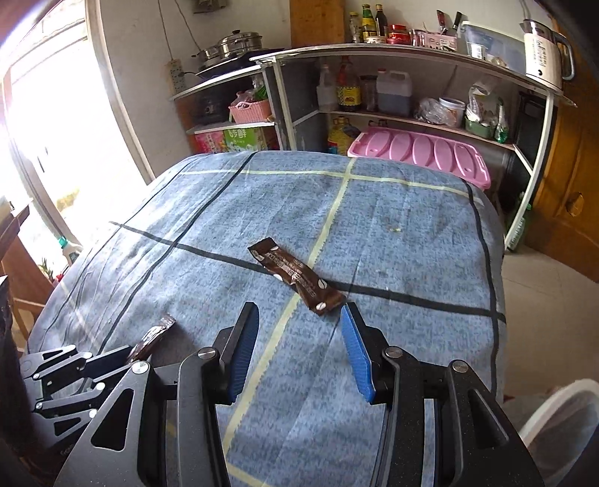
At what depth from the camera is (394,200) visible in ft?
0.756

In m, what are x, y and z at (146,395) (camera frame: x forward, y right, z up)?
(0.051, -0.048, -0.046)

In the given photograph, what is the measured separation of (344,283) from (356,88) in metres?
1.050

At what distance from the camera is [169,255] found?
0.234 m

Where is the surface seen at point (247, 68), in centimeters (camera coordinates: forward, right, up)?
(68.2, -20.0, 72.7)

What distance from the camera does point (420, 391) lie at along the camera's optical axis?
5.4 cm

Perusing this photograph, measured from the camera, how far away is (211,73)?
2.604 ft

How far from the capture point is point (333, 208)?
238 mm

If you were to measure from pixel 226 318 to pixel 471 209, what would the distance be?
0.888ft

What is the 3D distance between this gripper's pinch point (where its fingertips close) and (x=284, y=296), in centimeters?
4.8

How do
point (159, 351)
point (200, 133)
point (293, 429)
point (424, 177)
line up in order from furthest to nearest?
point (200, 133), point (424, 177), point (159, 351), point (293, 429)

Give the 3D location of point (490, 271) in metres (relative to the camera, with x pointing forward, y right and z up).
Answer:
(0.151, 0.171, -0.017)

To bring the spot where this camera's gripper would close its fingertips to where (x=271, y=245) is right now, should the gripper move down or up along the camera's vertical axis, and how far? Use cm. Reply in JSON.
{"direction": "up", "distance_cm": 4.2}

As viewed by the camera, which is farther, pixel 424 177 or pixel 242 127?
pixel 242 127

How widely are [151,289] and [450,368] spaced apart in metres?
0.252

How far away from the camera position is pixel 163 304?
18.8 cm

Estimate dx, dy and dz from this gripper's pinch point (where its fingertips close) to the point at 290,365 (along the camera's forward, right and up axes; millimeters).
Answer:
(7, -6, -37)

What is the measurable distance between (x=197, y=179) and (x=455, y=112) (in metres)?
1.010

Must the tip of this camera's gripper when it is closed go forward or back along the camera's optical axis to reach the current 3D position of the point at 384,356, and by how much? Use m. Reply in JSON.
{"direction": "back", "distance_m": 0.054}

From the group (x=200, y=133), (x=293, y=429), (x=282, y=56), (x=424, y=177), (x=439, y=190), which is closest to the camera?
(x=293, y=429)

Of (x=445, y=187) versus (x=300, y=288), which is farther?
(x=445, y=187)

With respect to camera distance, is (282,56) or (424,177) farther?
(282,56)

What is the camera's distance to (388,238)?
196 mm

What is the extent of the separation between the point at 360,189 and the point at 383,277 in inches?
4.99

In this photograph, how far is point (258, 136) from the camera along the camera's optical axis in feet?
3.465

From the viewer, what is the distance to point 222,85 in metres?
0.955

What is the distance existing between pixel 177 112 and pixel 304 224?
1.350 meters
